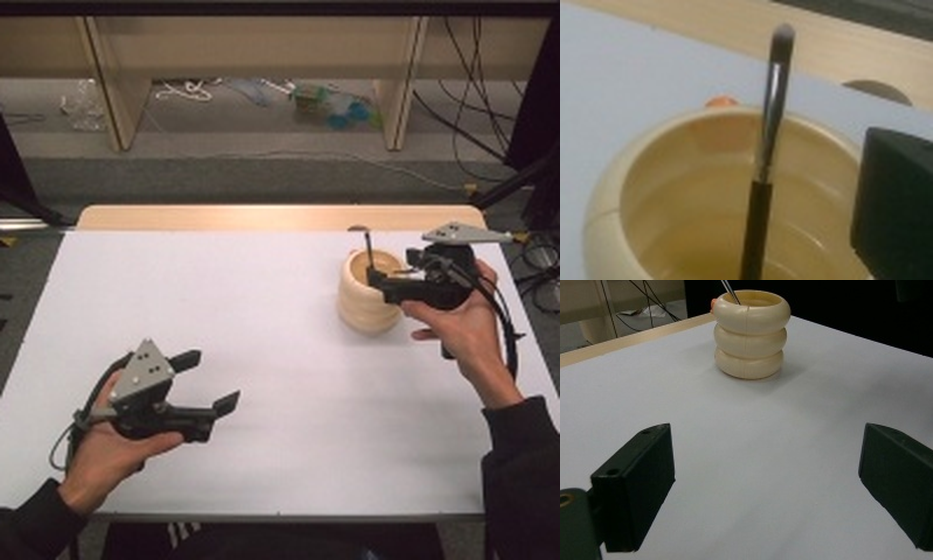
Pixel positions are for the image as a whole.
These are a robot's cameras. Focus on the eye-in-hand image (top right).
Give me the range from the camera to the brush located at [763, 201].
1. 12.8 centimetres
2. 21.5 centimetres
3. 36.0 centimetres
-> 2. 21.5 centimetres
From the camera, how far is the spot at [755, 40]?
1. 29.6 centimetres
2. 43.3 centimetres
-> 2. 43.3 centimetres
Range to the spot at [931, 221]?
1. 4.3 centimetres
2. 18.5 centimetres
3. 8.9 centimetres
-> 3. 8.9 centimetres
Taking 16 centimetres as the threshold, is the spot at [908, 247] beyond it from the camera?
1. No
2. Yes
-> 1. No
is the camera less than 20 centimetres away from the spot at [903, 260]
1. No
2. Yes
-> 2. Yes
